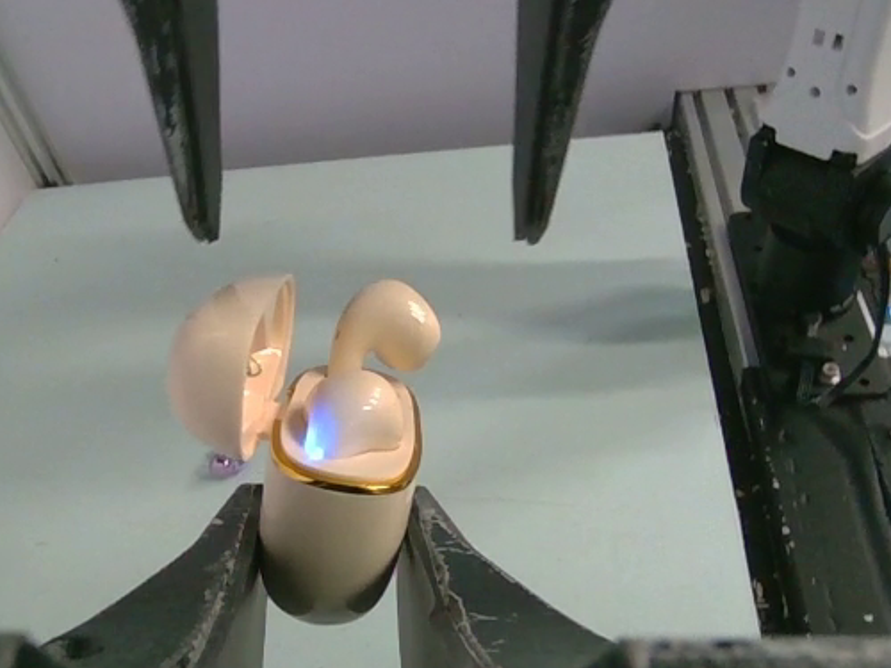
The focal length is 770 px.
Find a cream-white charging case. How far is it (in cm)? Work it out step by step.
Pixel: (334, 513)
Endpoints: (232, 285), (387, 584)
Size in pixels = √((387 − 232)² + (584 − 285)²) = 337 px
True size ≈ 5.1 cm
Distance from the camera = focal length × true size ÷ size in pixels = 770 × 5.1 ÷ 337 = 11.7 cm
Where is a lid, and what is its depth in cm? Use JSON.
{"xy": [228, 357], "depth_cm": 10.6}
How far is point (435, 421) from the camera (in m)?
0.555
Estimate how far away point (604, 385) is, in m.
0.546
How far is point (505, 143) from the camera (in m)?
0.834
